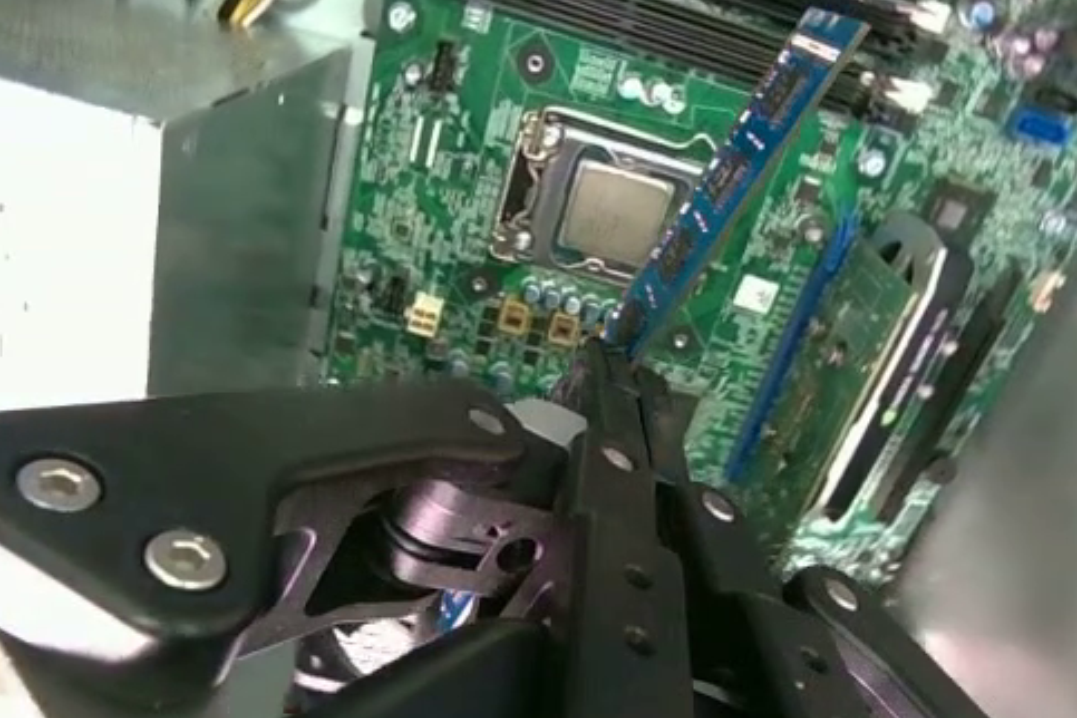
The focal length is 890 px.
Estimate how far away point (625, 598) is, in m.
0.092
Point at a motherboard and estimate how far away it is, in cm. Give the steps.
Pixel: (567, 72)
Endpoints: (360, 159), (1069, 271)
Span in the image = sqrt((1069 - 360)^2 + (271 - 159)^2) = 718 px
True span: about 24.4 cm
Depth = focal length * true span / span in the image = 890 * 24.4 / 718 = 30.2 cm
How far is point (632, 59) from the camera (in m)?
0.274
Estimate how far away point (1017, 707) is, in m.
0.283
